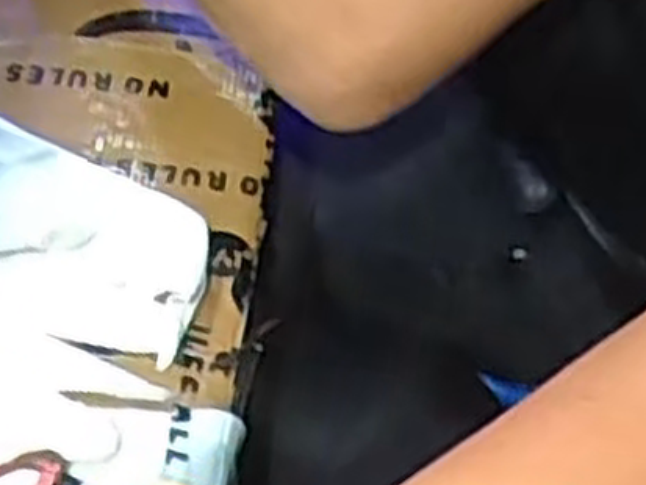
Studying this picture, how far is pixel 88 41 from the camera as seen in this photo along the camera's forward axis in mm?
690

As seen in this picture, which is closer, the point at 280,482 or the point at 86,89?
the point at 280,482

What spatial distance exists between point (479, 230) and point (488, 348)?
8.1 cm

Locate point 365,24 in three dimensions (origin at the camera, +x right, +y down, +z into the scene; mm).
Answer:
(19, -98, 547)

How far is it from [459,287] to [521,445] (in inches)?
19.15

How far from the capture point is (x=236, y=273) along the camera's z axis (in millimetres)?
612

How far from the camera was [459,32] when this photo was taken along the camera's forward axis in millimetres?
549

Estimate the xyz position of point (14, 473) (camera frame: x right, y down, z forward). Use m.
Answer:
(-0.131, 0.098, 0.510)

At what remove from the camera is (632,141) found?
0.71 metres

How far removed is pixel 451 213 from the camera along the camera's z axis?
773 millimetres

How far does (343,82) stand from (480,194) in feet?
0.76

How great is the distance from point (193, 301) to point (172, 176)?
10.0cm

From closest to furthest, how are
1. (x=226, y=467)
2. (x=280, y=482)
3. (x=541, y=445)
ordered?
(x=541, y=445) → (x=226, y=467) → (x=280, y=482)

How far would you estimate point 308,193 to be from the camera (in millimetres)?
778

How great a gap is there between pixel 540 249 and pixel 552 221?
0.78 inches

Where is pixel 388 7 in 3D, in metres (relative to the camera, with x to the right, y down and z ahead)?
(0.029, -0.105, 0.543)

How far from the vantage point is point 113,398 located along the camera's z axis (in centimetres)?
54.5

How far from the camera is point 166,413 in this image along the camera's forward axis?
1.794 ft

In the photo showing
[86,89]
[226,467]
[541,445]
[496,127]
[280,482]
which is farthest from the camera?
[496,127]

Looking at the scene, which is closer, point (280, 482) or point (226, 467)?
point (226, 467)

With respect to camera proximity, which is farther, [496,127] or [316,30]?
[496,127]

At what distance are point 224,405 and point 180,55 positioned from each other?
8.92 inches

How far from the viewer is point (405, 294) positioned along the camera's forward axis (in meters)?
0.80
